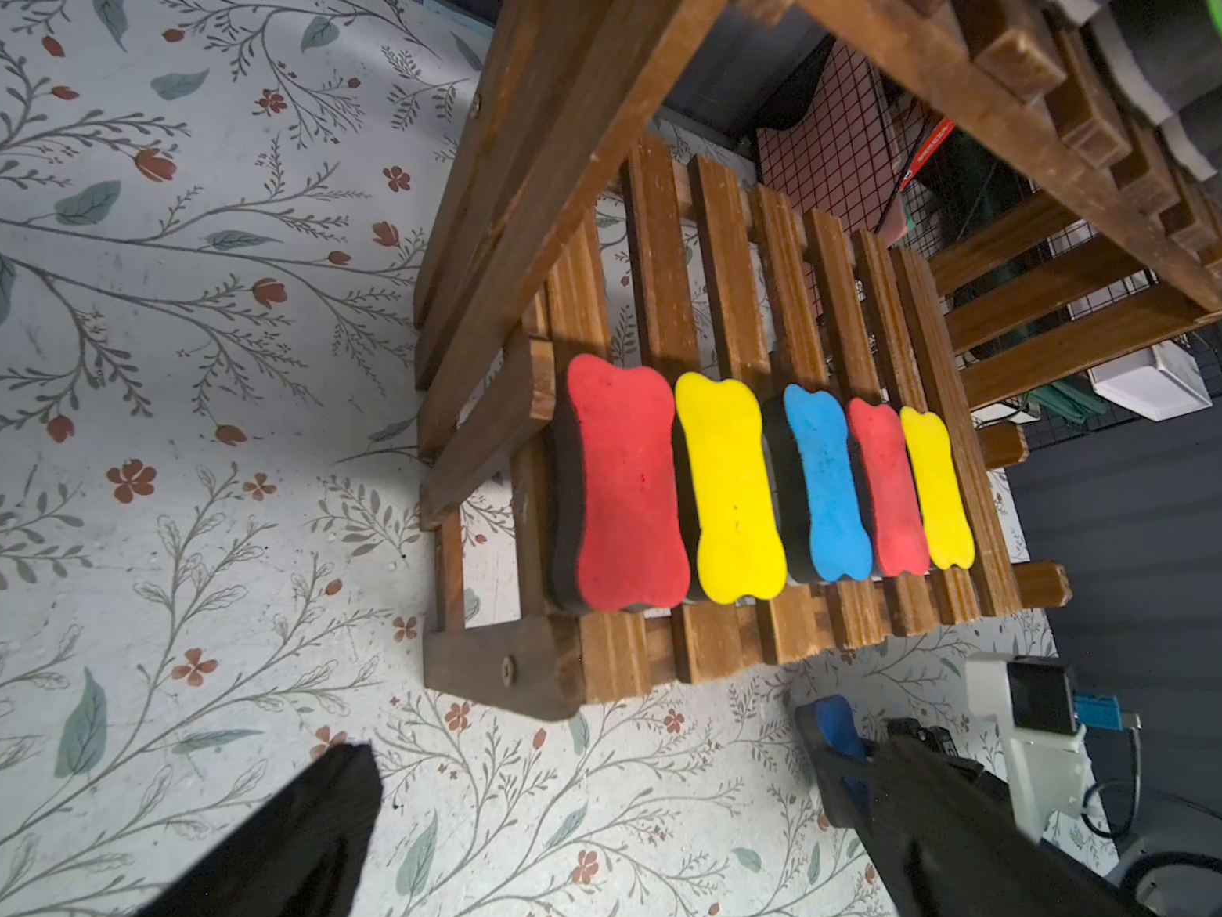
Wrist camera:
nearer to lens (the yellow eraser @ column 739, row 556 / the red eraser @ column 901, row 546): the yellow eraser
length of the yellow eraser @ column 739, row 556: 2.6 inches
